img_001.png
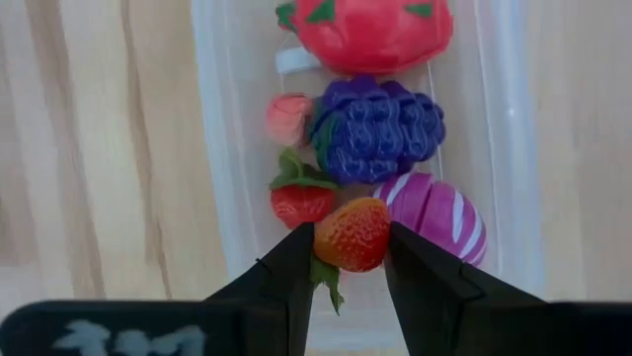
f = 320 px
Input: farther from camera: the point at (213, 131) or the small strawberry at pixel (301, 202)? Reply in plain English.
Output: The point at (213, 131).
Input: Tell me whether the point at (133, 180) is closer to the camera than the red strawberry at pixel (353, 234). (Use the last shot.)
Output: no
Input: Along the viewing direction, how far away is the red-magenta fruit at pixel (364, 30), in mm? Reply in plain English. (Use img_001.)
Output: Estimated at 127mm.
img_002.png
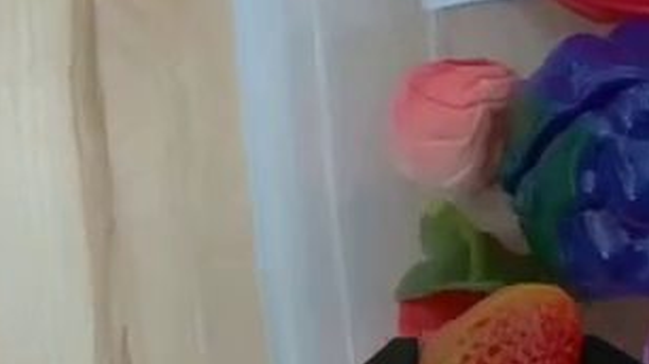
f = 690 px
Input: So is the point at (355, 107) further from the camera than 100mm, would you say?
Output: yes
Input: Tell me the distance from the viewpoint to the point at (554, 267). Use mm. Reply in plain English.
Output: I'd estimate 111mm.
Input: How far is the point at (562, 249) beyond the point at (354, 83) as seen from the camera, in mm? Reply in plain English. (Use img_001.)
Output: That's about 26mm.
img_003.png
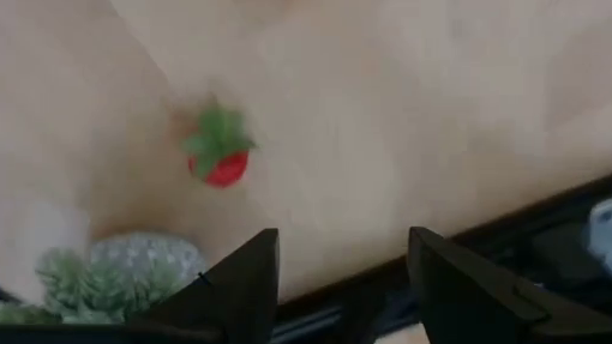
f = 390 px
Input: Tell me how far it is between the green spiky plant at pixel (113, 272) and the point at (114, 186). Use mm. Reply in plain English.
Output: 59mm
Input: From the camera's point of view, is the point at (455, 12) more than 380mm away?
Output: no
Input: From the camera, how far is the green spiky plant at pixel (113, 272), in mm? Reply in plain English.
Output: The depth is 190mm.
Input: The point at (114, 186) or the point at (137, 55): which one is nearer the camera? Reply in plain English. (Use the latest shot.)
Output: The point at (137, 55) sits closer.
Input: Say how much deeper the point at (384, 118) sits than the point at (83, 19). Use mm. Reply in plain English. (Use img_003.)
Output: 61mm more distance.
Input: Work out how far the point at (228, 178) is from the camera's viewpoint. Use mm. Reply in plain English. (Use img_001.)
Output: 188mm or so.
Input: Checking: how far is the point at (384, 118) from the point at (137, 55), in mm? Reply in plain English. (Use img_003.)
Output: It's about 138mm.
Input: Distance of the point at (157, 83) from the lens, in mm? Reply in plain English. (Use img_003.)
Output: Around 195mm.
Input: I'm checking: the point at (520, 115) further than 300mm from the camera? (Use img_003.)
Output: no
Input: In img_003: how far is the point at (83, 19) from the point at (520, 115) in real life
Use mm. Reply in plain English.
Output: Estimated: 252mm.
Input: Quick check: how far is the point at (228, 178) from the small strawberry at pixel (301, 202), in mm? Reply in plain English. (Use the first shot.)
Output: It's about 60mm.
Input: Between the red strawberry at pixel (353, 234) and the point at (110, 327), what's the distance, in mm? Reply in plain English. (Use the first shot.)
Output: My estimate is 65mm.
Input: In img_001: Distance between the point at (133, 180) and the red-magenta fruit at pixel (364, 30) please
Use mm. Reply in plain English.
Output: 163mm
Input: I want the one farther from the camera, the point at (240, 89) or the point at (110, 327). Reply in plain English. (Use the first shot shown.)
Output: The point at (240, 89) is farther.
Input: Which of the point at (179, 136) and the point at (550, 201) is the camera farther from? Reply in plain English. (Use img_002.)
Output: It would be the point at (179, 136).
